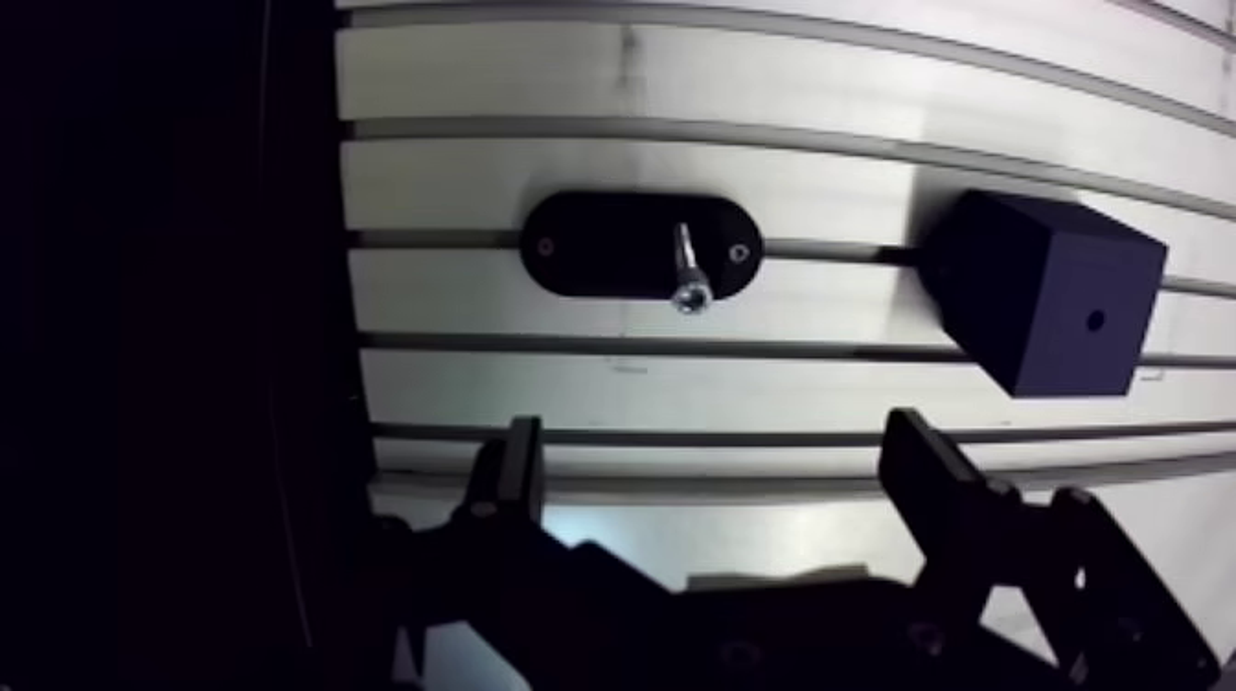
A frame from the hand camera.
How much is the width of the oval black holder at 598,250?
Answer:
0.044 m
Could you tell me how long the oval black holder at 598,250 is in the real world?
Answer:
0.103 m
